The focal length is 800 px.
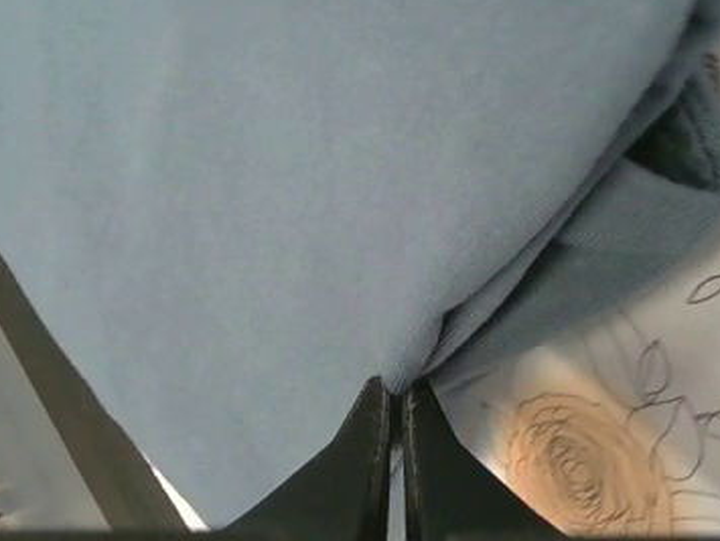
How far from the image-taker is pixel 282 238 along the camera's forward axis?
178 millimetres

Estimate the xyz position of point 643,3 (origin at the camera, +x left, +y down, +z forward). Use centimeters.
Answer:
(-3.9, -3.7, 10.8)

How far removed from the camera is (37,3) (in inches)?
9.35

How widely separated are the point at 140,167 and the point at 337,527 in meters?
0.156

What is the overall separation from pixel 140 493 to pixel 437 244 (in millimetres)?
321

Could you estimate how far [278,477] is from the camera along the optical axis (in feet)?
0.651

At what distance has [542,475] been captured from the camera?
171 millimetres

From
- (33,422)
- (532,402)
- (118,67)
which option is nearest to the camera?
(532,402)

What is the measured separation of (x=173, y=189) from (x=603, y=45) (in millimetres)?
124

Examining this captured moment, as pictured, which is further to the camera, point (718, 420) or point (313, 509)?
point (718, 420)

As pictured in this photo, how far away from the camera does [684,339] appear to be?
134 millimetres

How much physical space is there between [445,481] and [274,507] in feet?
0.067

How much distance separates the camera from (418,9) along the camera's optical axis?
0.450 ft

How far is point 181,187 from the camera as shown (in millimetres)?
202

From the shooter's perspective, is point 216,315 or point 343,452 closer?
point 343,452

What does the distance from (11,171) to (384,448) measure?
20.9cm

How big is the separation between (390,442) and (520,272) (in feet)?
0.128

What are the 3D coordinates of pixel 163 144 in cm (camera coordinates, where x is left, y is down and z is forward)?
(4.9, -3.2, 20.4)

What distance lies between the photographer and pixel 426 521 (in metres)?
0.081

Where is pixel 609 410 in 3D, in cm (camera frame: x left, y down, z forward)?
(-4.8, 2.7, 15.2)

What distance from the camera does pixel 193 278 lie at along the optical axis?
0.207 meters

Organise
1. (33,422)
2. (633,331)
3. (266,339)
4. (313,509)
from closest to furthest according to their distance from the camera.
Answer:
(313,509) < (633,331) < (266,339) < (33,422)

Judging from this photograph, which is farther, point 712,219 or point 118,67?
point 118,67
